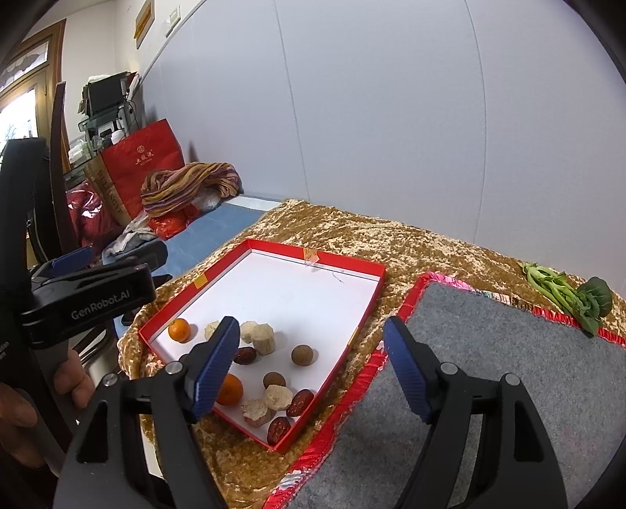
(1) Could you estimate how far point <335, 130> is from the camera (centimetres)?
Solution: Its depth is about 42.9 cm.
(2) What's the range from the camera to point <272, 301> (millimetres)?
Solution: I'd say 330 mm.
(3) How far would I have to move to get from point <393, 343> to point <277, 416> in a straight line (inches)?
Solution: That's roughly 6.2 in.
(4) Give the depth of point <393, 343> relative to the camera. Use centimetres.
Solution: Approximately 10.0 cm.
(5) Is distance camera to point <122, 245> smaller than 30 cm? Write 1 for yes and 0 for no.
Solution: 0
